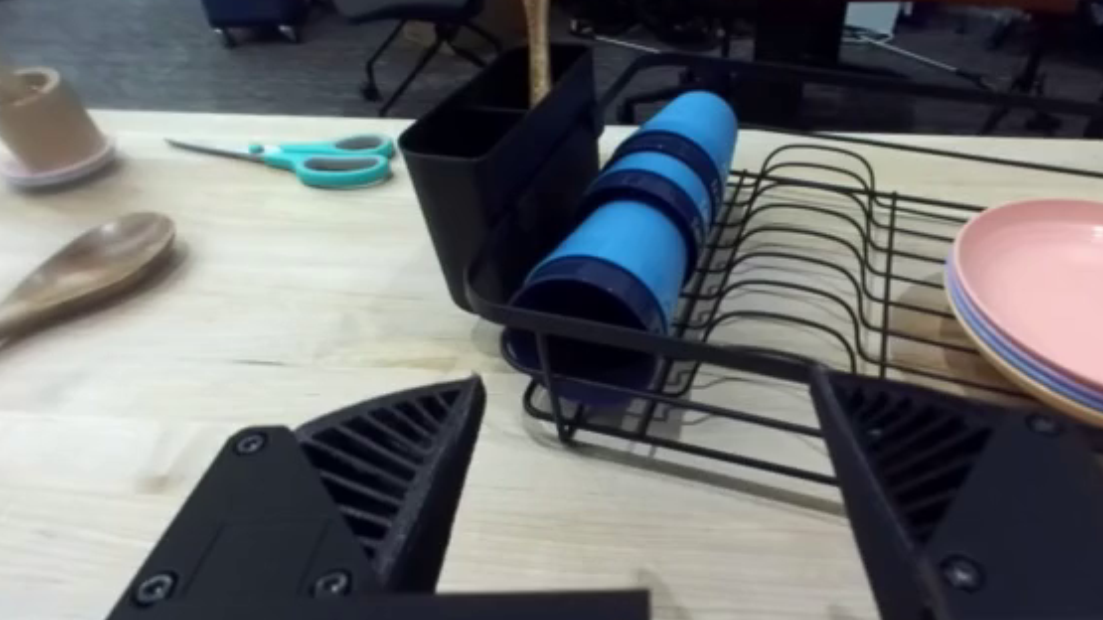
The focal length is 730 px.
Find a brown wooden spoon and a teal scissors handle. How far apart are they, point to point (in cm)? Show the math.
Brown wooden spoon: pixel (116, 255), depth ≈ 46.9 cm
Teal scissors handle: pixel (336, 169), depth ≈ 58.0 cm
Difference across the image ≈ 12.4 cm
Depth difference = 58.0 − 46.9 = 11.1 cm
Distance = √(difference across the image² + depth difference²) = √(12.4² + 11.1²) = 16.6 cm
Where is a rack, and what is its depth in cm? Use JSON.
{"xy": [817, 281], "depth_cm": 46.0}
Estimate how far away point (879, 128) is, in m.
2.613
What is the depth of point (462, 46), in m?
3.046
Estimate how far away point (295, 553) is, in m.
0.117
